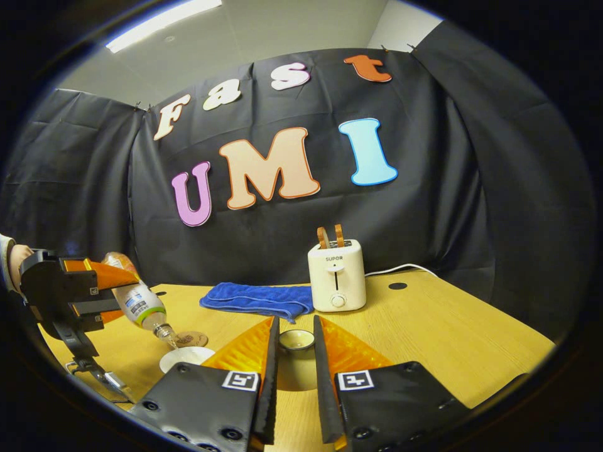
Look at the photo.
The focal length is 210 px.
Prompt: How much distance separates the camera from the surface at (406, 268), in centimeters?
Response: 63.4 centimeters

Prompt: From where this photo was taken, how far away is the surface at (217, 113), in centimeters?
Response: 85.8 centimeters

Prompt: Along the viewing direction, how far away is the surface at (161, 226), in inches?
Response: 34.9 inches

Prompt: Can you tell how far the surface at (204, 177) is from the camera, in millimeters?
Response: 835 millimeters

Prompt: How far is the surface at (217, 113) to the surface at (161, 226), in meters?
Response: 0.750 meters

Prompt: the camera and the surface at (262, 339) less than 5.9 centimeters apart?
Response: No

